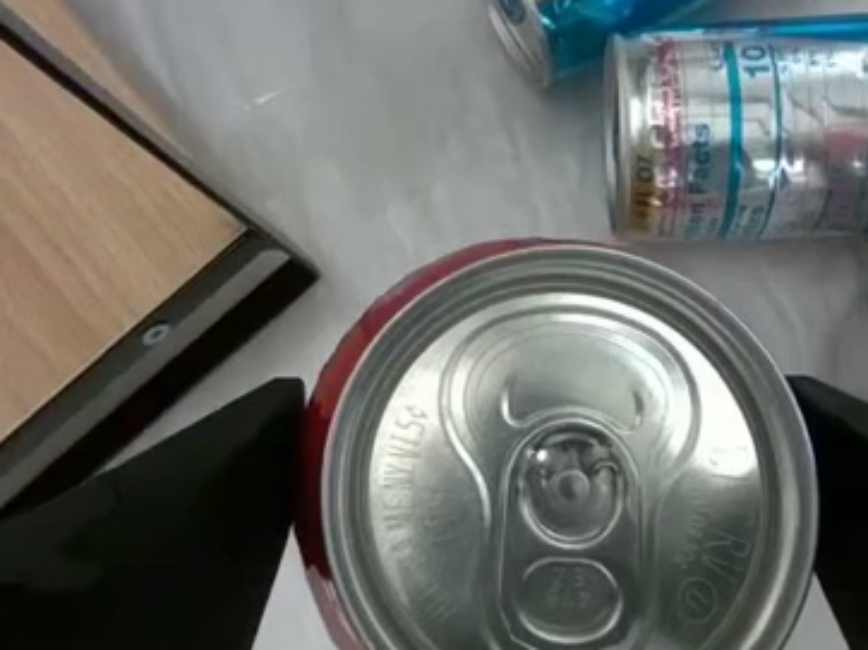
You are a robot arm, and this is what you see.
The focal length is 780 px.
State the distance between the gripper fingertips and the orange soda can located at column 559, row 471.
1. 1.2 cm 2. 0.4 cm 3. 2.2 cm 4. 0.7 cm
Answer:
3
